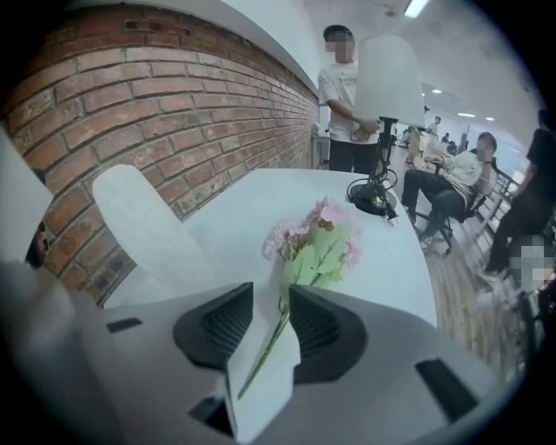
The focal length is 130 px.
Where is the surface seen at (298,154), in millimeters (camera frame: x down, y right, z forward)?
(-680, 249, 1210)

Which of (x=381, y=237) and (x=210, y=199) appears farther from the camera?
(x=210, y=199)

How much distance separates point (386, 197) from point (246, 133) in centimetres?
58.4

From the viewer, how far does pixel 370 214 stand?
262 millimetres

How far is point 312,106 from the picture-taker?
141.9 cm

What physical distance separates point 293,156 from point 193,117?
0.941 m

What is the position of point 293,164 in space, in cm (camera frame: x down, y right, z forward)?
(-52.4, 17.9, 112.5)

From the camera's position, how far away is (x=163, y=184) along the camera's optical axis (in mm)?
285

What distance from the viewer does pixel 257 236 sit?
26.7cm

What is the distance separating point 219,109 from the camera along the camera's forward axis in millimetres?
367

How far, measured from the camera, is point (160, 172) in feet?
0.879

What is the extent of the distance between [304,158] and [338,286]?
152.8 cm

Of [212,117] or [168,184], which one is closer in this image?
[168,184]

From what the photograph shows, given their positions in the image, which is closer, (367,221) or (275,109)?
(367,221)

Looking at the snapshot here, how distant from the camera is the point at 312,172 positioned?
1.619ft

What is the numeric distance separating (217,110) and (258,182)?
310mm

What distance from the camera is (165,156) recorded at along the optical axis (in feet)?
0.882
